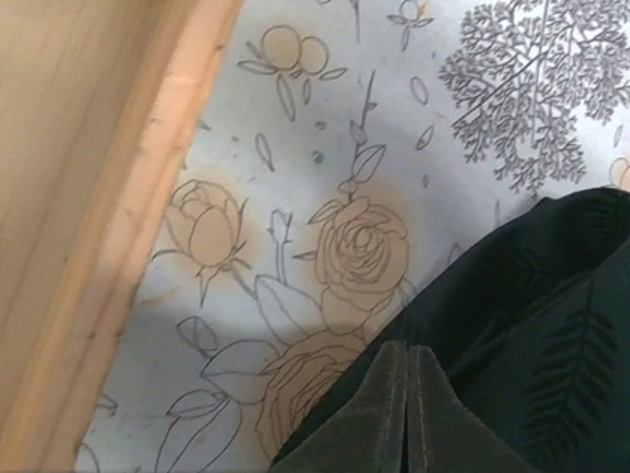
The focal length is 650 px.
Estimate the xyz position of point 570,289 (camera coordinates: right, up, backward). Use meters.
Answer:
(0.059, -0.012, -0.141)

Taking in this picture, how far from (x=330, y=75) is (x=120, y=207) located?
7.9 cm

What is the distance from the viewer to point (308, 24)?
157 millimetres

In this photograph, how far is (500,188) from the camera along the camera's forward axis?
0.179m

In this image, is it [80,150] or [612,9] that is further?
[612,9]

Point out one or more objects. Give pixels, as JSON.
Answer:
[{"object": "dark green tie", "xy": [576, 341]}]

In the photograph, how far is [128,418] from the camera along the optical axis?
0.475ft

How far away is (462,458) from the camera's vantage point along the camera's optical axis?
0.259 feet

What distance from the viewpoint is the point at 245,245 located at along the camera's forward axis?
15.3cm

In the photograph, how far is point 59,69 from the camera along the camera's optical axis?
5.31 inches

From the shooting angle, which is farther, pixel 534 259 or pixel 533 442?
pixel 534 259

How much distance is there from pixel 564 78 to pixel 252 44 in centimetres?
9.5

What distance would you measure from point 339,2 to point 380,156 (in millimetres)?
38

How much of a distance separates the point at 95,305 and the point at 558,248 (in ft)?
0.361

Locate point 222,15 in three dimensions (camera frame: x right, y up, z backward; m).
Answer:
(-0.013, 0.032, -0.100)

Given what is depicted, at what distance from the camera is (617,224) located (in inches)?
5.81

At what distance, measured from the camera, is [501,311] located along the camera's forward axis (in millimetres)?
153

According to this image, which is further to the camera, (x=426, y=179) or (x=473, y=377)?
(x=426, y=179)
